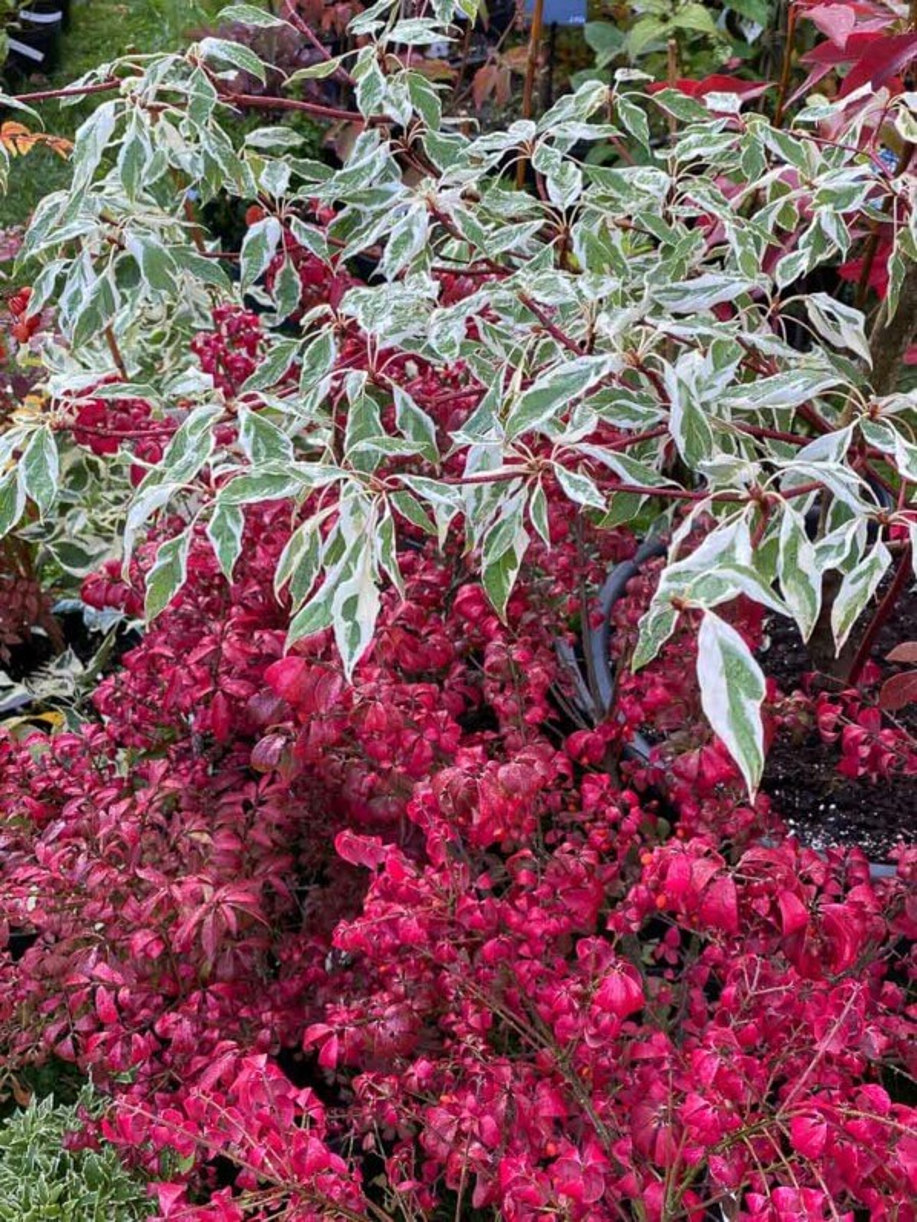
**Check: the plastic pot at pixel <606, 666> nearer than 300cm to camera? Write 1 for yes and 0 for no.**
1

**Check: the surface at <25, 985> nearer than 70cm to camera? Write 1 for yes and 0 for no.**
0

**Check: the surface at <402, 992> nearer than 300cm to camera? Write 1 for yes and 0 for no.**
1

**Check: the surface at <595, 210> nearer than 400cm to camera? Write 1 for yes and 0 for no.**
1

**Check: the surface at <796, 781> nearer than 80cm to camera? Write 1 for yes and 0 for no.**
0

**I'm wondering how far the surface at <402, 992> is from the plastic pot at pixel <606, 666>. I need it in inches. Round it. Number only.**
19

